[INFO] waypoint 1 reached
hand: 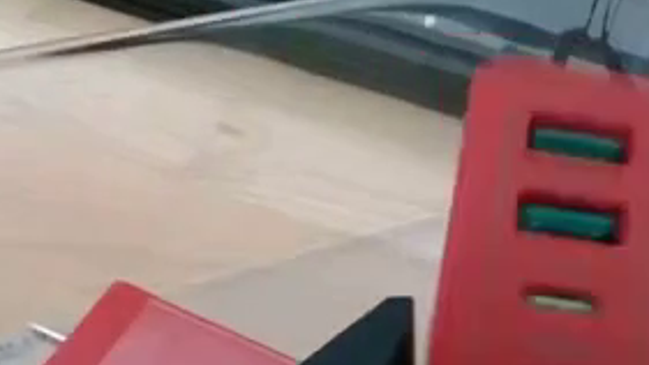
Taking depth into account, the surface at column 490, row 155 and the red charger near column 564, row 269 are 15 mm apart.
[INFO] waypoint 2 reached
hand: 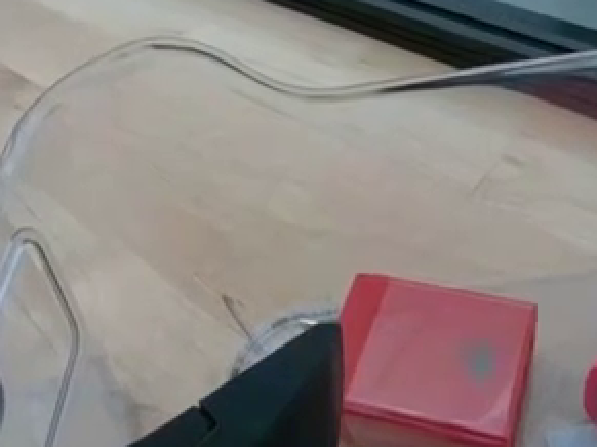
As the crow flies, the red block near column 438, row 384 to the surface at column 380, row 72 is 177 mm.
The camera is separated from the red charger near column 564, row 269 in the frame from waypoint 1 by 79 mm.
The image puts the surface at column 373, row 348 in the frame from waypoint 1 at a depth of 86 mm.
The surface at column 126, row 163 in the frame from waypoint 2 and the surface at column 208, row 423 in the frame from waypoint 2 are 250 mm apart.
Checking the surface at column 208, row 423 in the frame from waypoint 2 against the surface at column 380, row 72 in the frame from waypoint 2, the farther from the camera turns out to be the surface at column 380, row 72 in the frame from waypoint 2.
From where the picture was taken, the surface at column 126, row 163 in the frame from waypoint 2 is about 308 mm away.
